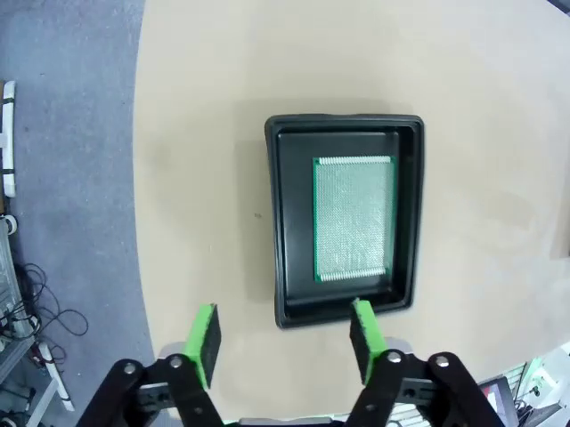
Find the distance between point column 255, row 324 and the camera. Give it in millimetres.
~316mm
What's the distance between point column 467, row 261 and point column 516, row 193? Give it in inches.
~4.2in
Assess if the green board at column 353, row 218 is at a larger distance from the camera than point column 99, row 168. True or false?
false
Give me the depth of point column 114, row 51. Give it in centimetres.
~92.7cm
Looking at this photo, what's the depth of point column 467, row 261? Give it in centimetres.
~33.4cm
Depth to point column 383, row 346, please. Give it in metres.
~0.109m
